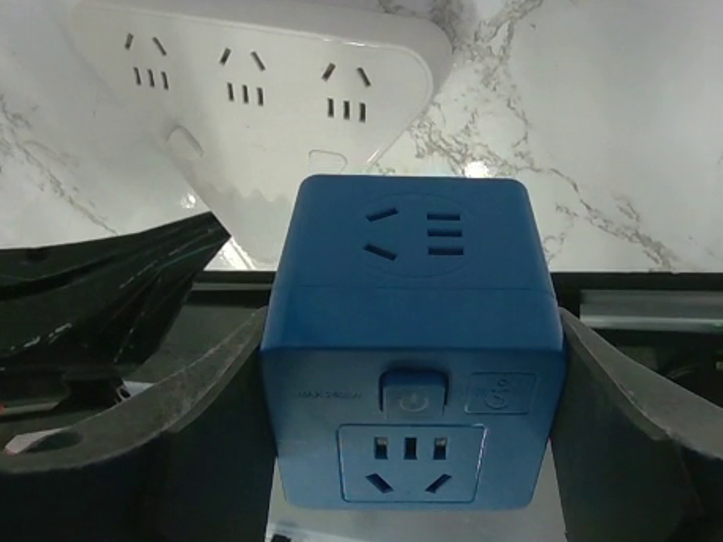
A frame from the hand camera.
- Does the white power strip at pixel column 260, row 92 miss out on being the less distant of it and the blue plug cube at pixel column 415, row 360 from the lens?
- yes
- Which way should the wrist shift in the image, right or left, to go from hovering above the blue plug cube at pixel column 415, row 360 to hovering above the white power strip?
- left
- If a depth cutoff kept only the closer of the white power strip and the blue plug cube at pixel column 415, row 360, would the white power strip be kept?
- no
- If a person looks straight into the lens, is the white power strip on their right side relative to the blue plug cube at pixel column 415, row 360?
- yes
